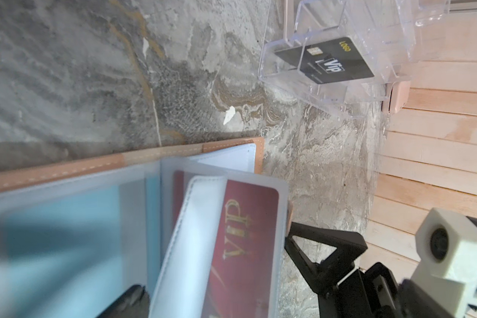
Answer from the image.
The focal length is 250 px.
> If a portrait-mode effect kept the foreground crisp and blurred the background, which of the black card @ (327, 60) or the teal card @ (73, 230) would end up sharper? Return JSON.
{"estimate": "the teal card"}
> If a detector's box slid from the black card @ (327, 60) onto the teal card @ (73, 230) by mistake, did it slide left or right? Return JSON.
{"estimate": "left"}
> If your gaze crosses the photo side to side and lands on the teal card @ (73, 230) earlier than the black card @ (327, 60), which edge is it heading toward, right or left? Return JSON.
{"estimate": "right"}
> In the OpenGL convention, where the camera looks down the negative z axis, which object has a z value nearer to zero, the black card @ (327, 60) or the teal card @ (73, 230)? Return JSON.
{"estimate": "the teal card"}
> Rotate this image 180 degrees: would the black card @ (327, 60) then appear lower than the teal card @ (73, 230)? Return JSON.
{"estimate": "yes"}
